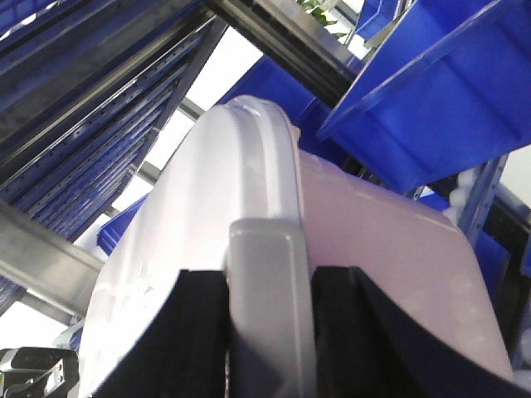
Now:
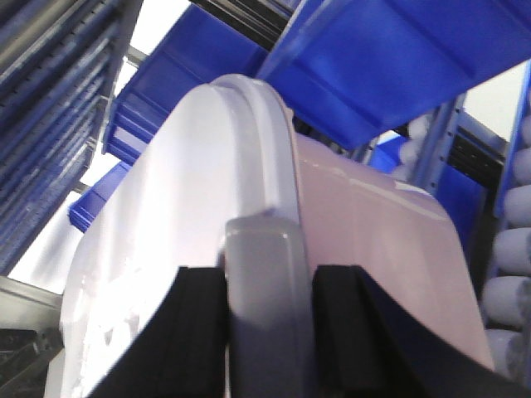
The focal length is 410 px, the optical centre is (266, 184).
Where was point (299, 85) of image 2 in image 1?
[362, 134]
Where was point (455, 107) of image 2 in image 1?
[500, 164]
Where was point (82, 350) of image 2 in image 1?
hidden
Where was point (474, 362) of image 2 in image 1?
on the gripper
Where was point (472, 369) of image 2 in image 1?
on the gripper
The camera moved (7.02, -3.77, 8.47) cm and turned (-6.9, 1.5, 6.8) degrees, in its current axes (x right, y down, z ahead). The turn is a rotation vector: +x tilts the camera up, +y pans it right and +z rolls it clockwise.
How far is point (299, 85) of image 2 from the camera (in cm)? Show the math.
Match in image 1: (362, 134)
Lens distortion: small
Without the rotation = (362, 134) rotated by (6.9, -1.5, -6.8) degrees = (343, 73)
Shift in x = 343 - 299 = 44 px
Pixels from centre = 343 - 266 = 77 px
Depth = (focal length * move right - pixels from centre * move ahead) / shift = (410 * 7.02 - 77 * 8.47) / 44 = (2878.2 - 652.19) / 44 = 2226.01 / 44 = 50.6 cm
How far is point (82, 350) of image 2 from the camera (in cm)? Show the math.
Match in image 1: hidden, so can't triangulate
Depth ≈ 24.3 cm
